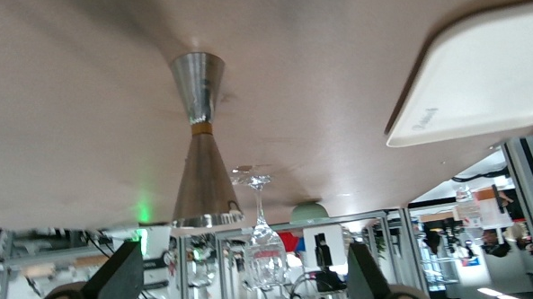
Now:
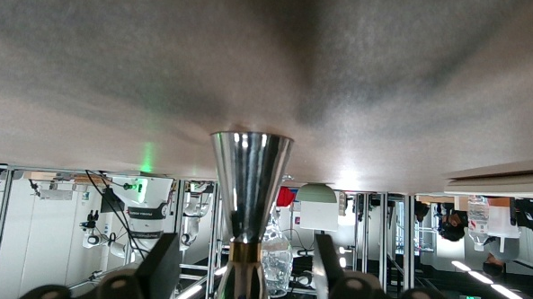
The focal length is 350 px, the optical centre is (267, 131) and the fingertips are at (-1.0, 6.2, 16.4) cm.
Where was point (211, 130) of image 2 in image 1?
[169, 58]
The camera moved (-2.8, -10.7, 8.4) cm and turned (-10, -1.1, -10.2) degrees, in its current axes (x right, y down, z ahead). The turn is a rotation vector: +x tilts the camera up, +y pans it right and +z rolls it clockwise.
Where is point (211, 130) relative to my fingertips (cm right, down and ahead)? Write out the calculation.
In image 1: (169, 58)
Lens distortion: small
With the camera's turn undone = (169, 58) rotated by (10, 1.1, 10.2) degrees = (192, -25)
Parallax in y = -25 - 130 = -155 px
Pixels from centre = -25 - 131 = -156 px
Depth = (focal length × move down - pixels from centre × move ahead) / parallax = (350 × (-10.7) - (-156) × 8.4) / (-155) = (-3745 - (-1310.4)) / (-155) = -2434.6 / (-155) = 15.7 cm
Right of the camera = (x - centre x) × depth / focal length = (211 - 267) × 15.7 / 350 = -2.5 cm
Down from the camera = (y - centre y) × depth / focal length = (130 - 131) × 15.7 / 350 = 0.0 cm
Offset = (right, down, depth) - fingertips = (-2.5, 0.0, 15.7) - (-1.0, 6.2, 16.4) = (-1.5, -6.2, -0.7) cm
If I closed now, would that point be between the fingertips? no
